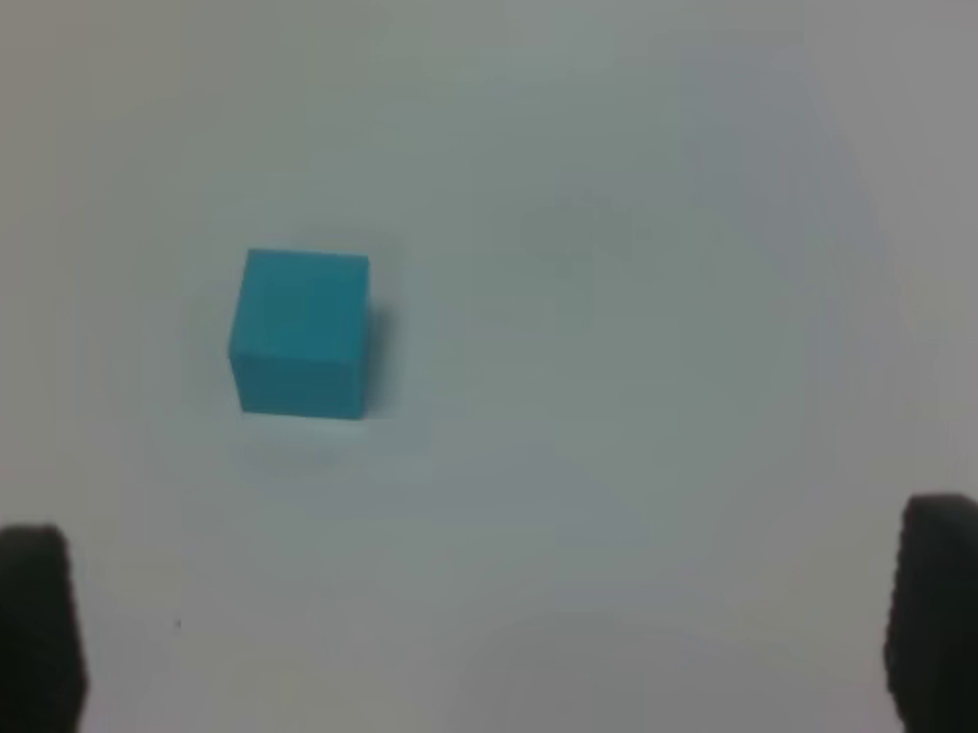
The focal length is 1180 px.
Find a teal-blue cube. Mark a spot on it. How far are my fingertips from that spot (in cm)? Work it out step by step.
Where the fingertips would meet: at (459, 562), depth ≈ 12.0 cm
Teal-blue cube: at (299, 328), depth ≈ 37.5 cm
Ahead = object depth - fingertip depth = 37.5 - 12.0 = 25.5 cm
Right of the fingertips ≈ -4.5 cm
Down from the fingertips ≈ -1.0 cm
Total distance = sqrt(ahead^2 + right^2 + down^2) = sqrt(25.5^2 + (-4.5)^2 + (-1.0)^2) = 25.9 cm
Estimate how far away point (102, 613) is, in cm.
35.1
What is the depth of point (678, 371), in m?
0.41
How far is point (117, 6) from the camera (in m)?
0.51
